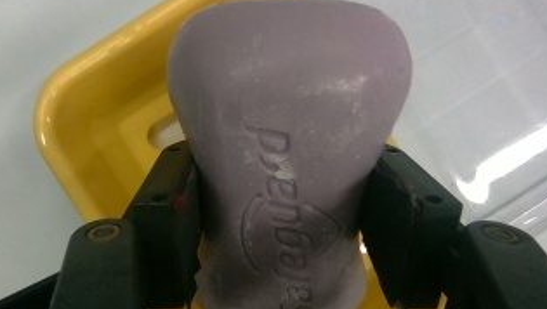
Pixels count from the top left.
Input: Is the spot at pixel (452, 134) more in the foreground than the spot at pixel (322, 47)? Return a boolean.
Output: false
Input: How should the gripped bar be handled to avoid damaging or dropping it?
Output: Hold it with gentle, even pressure on both sides, as its smooth surface may slip or dent.
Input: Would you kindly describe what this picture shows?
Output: Two black gripper fingers hold a greyish-purple bar of soap above a yellow tray on a pale surface, with a clear plastic item to the right.
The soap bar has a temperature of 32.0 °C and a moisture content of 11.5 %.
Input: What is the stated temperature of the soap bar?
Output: 32.0 °C
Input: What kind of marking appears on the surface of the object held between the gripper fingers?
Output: Embossed brand lettering
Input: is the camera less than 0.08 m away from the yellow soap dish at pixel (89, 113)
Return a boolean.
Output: false
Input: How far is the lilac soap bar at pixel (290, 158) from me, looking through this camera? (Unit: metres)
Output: 0.076 m
